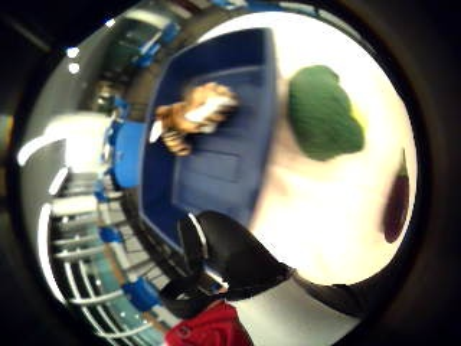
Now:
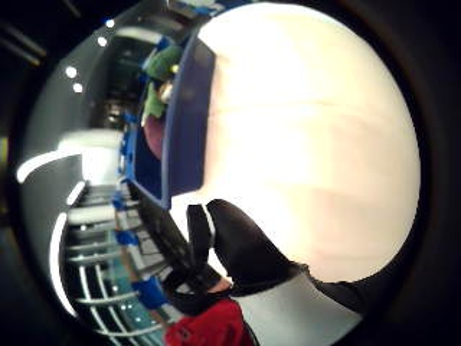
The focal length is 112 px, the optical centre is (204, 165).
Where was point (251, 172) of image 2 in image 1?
[297, 234]
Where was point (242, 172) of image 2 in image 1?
[290, 233]
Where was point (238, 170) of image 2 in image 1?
[286, 231]
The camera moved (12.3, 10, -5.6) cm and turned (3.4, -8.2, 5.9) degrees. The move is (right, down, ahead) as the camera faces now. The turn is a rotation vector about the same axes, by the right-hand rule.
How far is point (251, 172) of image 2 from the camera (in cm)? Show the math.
Match in image 1: (297, 234)
Lens distortion: too large to triangulate
Depth ≈ 16.2 cm
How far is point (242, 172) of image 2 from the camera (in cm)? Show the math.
Match in image 1: (290, 233)
Lens distortion: too large to triangulate
Depth ≈ 17.2 cm
